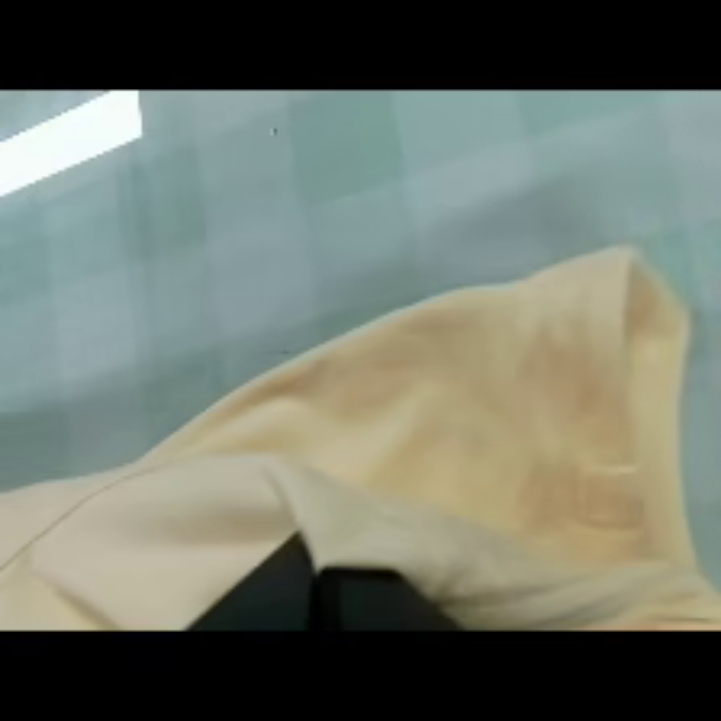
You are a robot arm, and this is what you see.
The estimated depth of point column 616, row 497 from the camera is 8.2 inches.
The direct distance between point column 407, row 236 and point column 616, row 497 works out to 4.2 inches.
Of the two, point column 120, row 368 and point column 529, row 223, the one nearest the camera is point column 529, row 223.
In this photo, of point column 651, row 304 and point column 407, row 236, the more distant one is point column 407, row 236.
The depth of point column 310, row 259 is 10.4 inches.
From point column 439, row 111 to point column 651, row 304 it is 3.8 inches.
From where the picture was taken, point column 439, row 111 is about 9.7 inches away.
